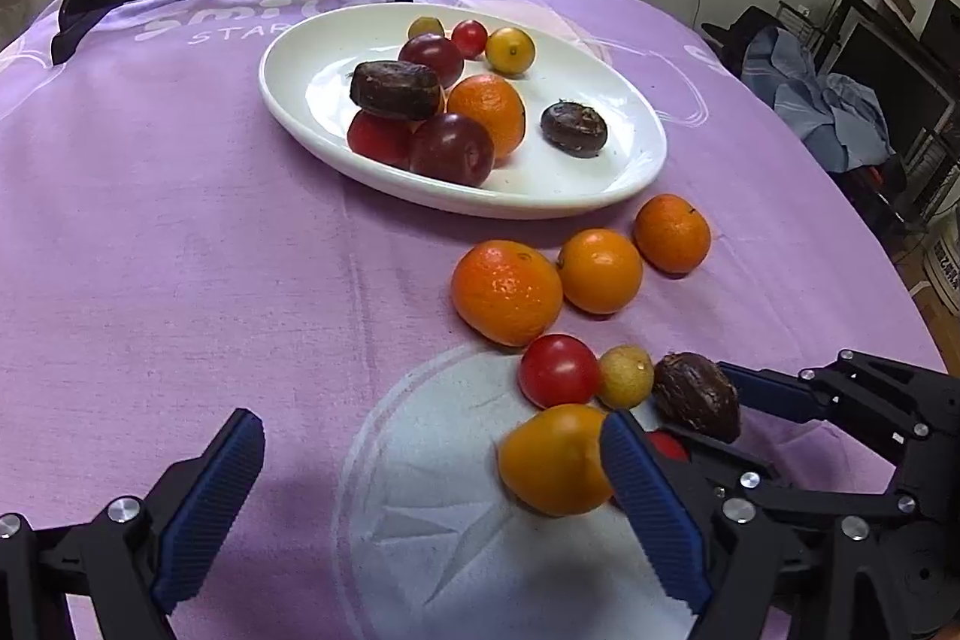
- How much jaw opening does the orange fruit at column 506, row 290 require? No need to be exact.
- 4 centimetres
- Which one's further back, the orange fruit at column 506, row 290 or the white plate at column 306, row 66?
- The white plate
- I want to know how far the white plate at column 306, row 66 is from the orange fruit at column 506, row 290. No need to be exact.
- 21 centimetres
